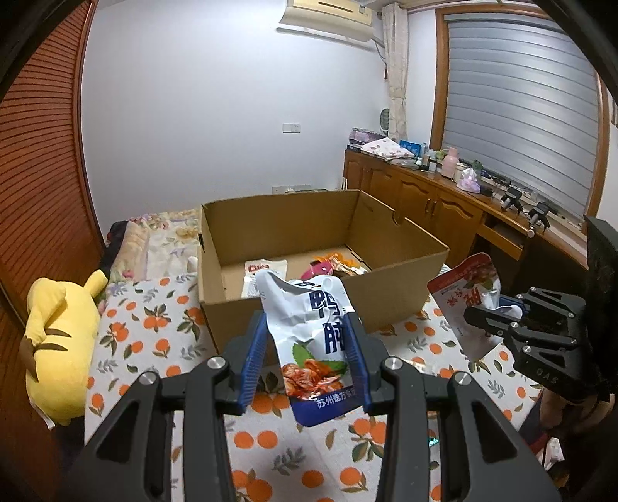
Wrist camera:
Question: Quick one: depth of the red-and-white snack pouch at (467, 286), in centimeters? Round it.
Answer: Approx. 17 centimeters.

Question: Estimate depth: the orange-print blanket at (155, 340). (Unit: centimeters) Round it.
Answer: Approx. 26 centimeters.

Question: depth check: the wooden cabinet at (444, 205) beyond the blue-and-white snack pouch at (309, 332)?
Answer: Yes.

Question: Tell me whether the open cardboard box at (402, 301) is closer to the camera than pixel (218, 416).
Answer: No.

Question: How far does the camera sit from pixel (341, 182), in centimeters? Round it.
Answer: Approx. 243 centimeters.

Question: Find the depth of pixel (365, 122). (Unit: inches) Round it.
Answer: Approx. 84 inches.

